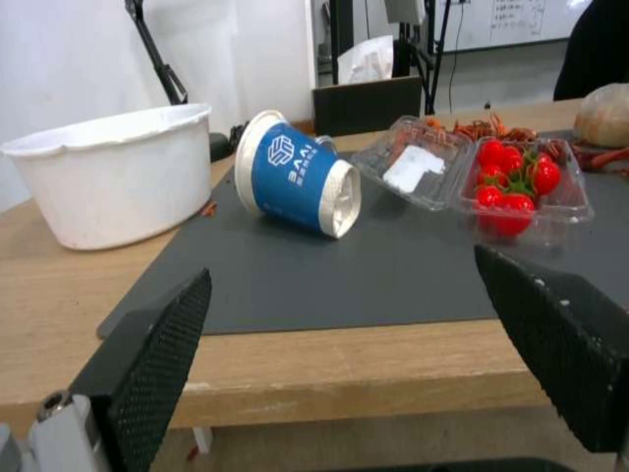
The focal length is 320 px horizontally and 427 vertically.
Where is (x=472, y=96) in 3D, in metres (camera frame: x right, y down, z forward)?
(1.342, -0.921, 2.674)

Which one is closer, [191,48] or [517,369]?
[517,369]

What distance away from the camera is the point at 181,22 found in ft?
2.375

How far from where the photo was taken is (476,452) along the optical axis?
99.8cm

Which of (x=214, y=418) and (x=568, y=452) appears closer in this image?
(x=214, y=418)

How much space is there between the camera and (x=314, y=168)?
0.302 metres

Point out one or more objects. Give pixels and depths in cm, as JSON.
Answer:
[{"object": "large white basin", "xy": [111, 174], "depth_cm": 32.0}, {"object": "blue paper cup", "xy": [295, 174], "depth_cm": 30.6}]

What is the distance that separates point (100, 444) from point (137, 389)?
0.011 meters

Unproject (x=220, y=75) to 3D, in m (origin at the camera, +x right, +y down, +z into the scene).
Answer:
(-0.222, -0.297, 0.758)

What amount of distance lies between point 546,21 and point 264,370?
120.44 inches

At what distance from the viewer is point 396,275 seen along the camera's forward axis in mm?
260

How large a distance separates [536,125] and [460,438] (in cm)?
79.1

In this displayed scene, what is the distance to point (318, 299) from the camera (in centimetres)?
24.6

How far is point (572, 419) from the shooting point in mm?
78

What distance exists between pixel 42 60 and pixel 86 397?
965 millimetres

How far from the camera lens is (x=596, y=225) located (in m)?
0.285

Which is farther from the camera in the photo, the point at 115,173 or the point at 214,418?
the point at 115,173

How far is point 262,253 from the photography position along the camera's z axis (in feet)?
1.029
